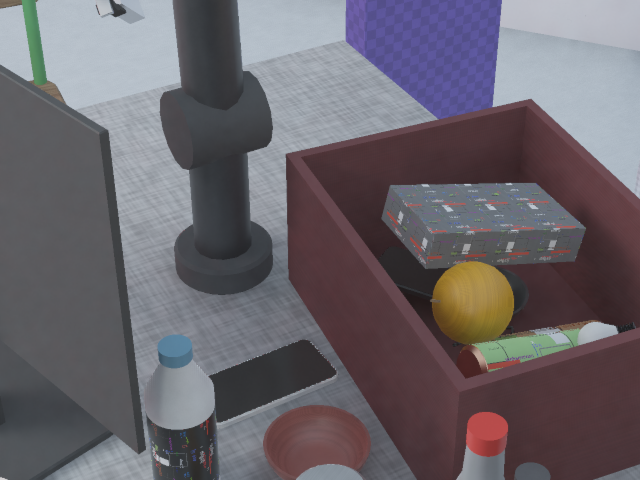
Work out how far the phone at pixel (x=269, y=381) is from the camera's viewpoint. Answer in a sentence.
The phone at pixel (x=269, y=381) is at a depth of 1.32 meters.
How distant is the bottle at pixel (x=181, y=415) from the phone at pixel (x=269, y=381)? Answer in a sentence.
The estimated distance from the bottle at pixel (x=181, y=415) to the phone at pixel (x=269, y=381) is 0.21 meters.
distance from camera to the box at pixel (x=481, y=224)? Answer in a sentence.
The camera's distance to the box at pixel (x=481, y=224) comes out to 1.26 meters.
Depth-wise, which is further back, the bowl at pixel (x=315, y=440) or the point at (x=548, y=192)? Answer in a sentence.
Between the bowl at pixel (x=315, y=440) and the point at (x=548, y=192), the more distant from the lens is the point at (x=548, y=192).
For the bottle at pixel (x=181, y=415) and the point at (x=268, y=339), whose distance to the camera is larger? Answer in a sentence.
From the camera's viewpoint, the farther of the bottle at pixel (x=181, y=415) and the point at (x=268, y=339) is the point at (x=268, y=339).
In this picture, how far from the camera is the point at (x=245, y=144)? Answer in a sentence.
Relative to the camera, the point at (x=245, y=144) sits at a depth of 1.36 meters.
